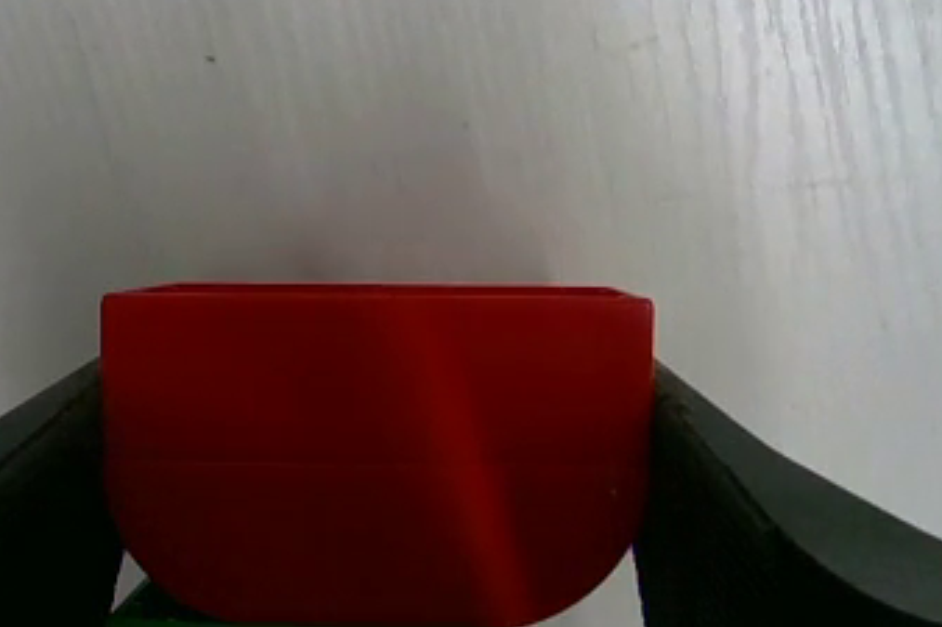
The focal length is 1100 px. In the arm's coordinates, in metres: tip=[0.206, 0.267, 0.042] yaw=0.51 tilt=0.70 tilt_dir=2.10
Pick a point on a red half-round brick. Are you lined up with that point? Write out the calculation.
Red half-round brick: pixel (374, 441)
Going straight down, the gripper lands at: (380, 380)
Gap right in the picture ≈ 0.001 m
Gap up in the picture ≈ 0.002 m
Picture right, in the arm's axes = (cos(yaw), sin(yaw)) = (cos(0.51), sin(0.51)) = (0.873, 0.488)
Picture up, in the arm's axes = (-sin(yaw), cos(yaw)) = (-0.488, 0.873)
Move = gap right · picture right + gap up · picture up = 0.001 · (0.873, 0.488) + 0.002 · (-0.488, 0.873) = (0.000, 0.002) m
New position = tip + move = (0.206, 0.267) + (0.000, 0.002) = (0.206, 0.269) m
Length of the move = √(0.000² + 0.002²) = 0.002 m
Lined up (within 0.02 m)? 0.002 < 0.02, so yes
